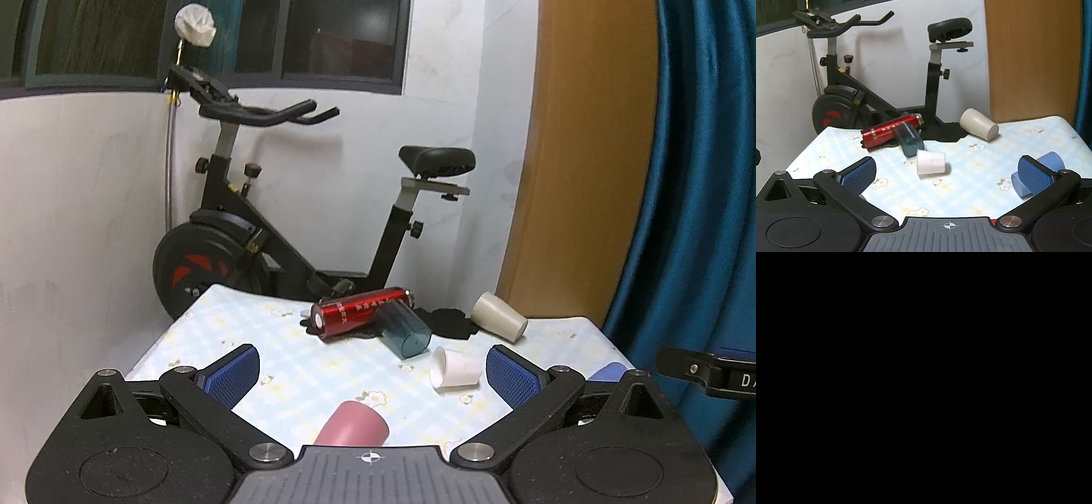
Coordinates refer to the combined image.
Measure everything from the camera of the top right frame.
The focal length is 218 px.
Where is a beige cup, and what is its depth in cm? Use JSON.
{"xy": [979, 125], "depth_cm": 63.0}
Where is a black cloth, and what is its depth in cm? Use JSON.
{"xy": [946, 131], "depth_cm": 69.4}
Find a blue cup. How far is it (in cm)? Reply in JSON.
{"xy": [1054, 162], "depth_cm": 39.6}
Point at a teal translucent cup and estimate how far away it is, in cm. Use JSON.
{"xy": [908, 140], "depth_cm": 58.3}
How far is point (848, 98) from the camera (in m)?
1.136
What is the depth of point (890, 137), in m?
0.657
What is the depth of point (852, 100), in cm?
113.9
